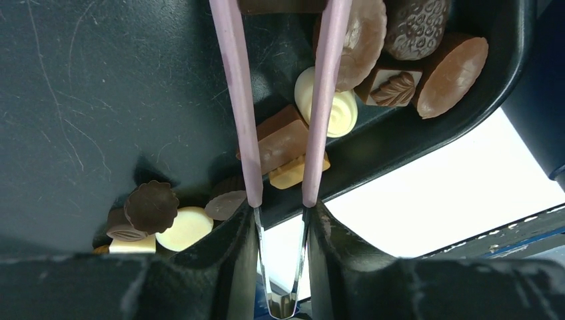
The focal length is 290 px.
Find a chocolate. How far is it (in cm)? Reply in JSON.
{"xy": [416, 23], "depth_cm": 10.1}
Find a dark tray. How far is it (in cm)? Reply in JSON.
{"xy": [116, 115], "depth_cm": 13.0}
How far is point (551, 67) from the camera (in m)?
0.106
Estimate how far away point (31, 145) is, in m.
0.135
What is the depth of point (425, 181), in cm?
20.7
